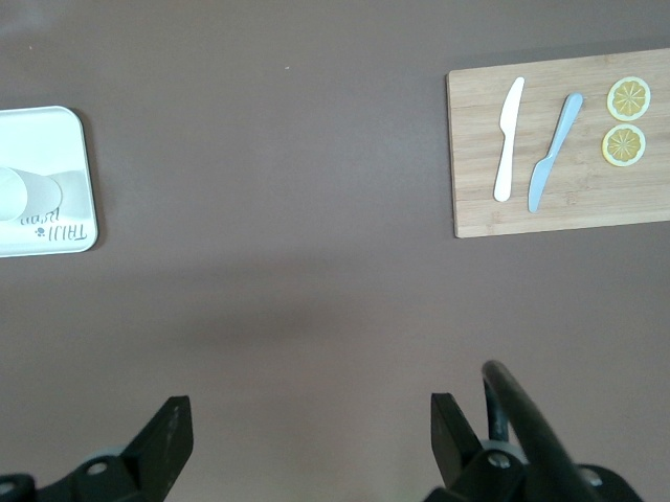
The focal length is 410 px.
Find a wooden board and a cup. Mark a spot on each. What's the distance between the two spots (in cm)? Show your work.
Wooden board: at (589, 192), depth: about 58.0 cm
Cup: at (28, 194), depth: about 56.8 cm
Offset across the image: about 80.1 cm
Depth offset = 58.0 - 56.8 = 1.2 cm
Total distance = sqrt(offset across the image^2 + depth offset^2) = sqrt(80.1^2 + 1.2^2) = 80.1 cm
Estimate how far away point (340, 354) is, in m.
0.64
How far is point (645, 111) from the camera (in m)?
0.56
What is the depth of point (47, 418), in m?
0.68
